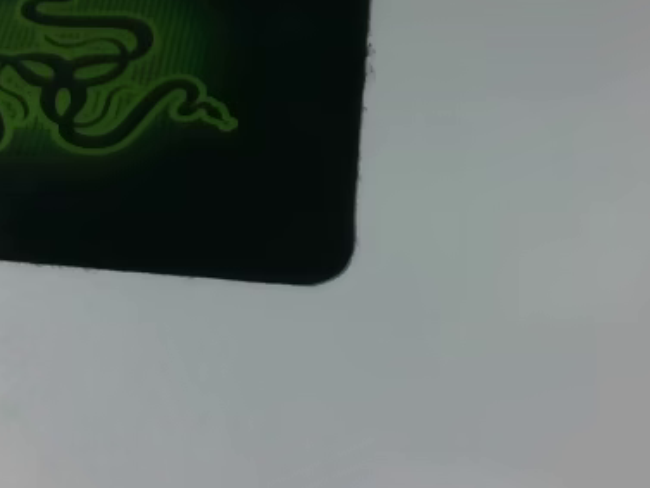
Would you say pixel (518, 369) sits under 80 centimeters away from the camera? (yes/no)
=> Yes
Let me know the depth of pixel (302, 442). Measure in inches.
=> 15.4 inches
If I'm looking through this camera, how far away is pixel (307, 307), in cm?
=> 42.4 centimeters
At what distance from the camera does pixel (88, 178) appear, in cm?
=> 45.5 centimeters
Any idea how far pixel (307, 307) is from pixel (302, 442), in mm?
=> 57 millimeters
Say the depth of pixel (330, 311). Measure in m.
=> 0.423 meters
